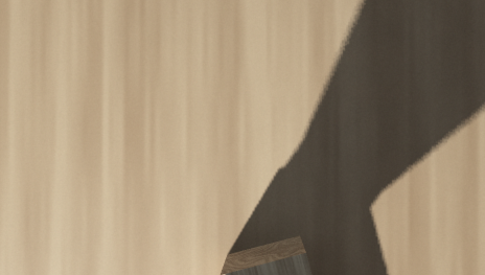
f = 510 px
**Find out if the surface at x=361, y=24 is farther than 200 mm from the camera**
no

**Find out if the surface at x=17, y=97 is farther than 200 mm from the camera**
no

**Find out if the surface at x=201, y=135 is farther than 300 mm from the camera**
no

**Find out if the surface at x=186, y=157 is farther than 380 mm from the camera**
no

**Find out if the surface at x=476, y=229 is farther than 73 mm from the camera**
yes

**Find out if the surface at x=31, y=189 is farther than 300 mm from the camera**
no

